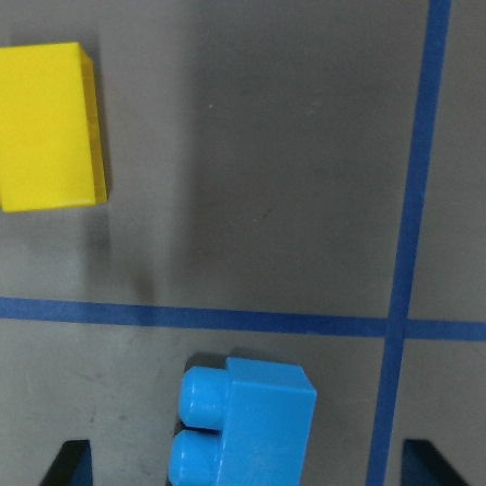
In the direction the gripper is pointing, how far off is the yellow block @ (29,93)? around 4.5 cm
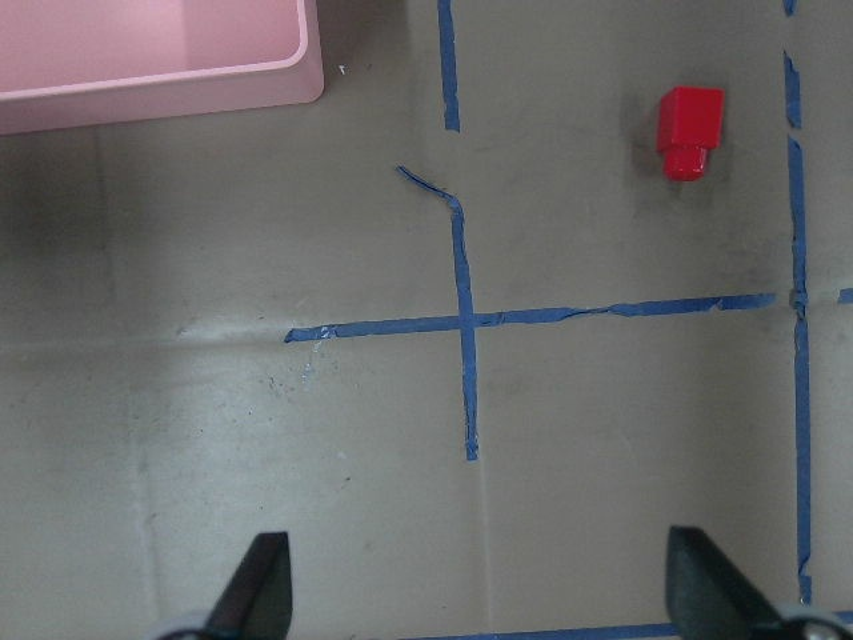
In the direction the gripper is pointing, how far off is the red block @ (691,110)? around 26.0 cm
